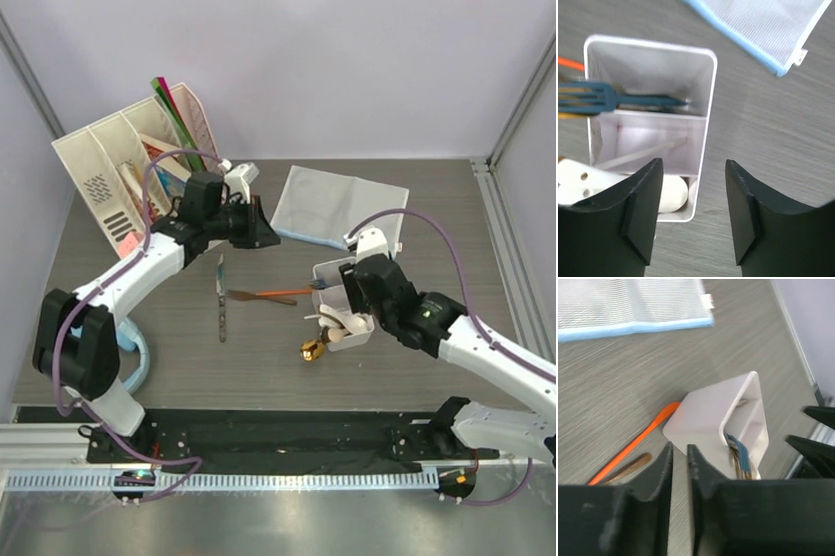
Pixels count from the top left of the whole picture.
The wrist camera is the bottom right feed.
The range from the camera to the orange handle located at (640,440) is 317 millimetres.
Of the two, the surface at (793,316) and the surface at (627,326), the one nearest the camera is the surface at (627,326).
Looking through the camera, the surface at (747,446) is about 354 millimetres away.
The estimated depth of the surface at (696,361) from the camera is 394 millimetres.
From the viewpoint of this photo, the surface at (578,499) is 32 millimetres away.
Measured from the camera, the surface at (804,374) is 616 millimetres away.
